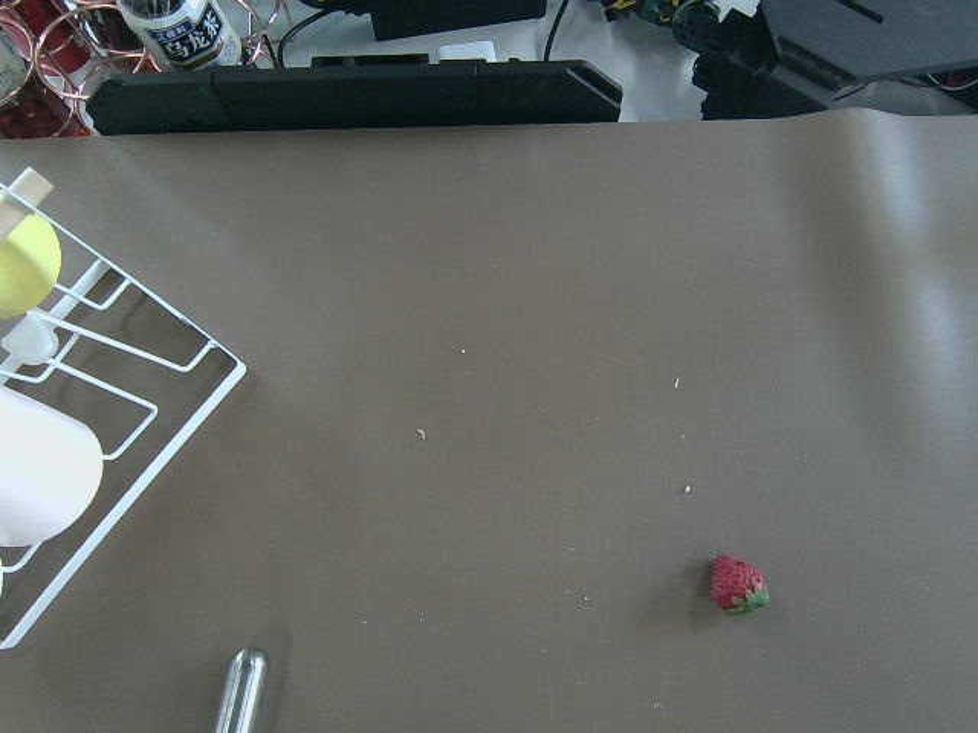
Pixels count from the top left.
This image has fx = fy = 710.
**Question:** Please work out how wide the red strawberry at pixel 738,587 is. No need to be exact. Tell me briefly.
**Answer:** My estimate is 3 centimeters.

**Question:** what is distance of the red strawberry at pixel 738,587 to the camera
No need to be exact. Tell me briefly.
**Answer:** Maybe 42 centimeters.

